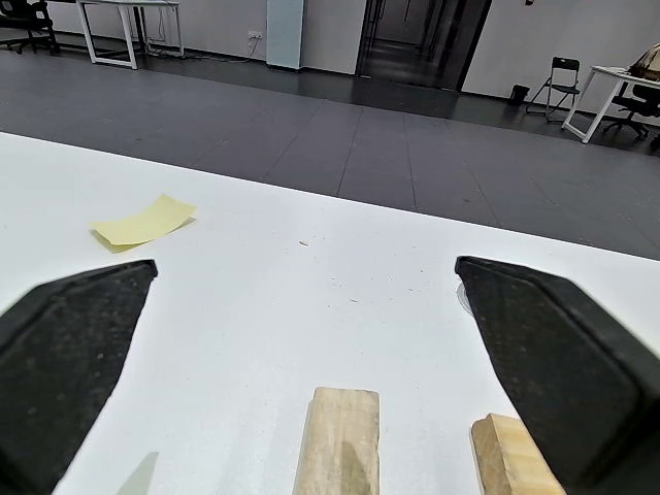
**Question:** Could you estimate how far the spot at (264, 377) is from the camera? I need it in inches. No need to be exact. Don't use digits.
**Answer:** Eight inches.

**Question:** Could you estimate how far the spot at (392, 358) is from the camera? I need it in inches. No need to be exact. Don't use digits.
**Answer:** Nine inches.

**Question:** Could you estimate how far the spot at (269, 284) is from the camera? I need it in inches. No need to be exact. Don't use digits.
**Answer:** Eleven inches.

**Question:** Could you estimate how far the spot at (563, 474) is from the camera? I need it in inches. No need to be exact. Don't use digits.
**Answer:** Two inches.

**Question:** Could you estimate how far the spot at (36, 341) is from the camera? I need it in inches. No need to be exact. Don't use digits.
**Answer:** Two inches.

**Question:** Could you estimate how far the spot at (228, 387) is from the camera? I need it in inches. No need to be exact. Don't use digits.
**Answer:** Eight inches.

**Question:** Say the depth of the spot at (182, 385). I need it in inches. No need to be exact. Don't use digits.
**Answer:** Eight inches.

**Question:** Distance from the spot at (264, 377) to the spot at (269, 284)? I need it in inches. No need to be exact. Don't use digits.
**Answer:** Four inches.

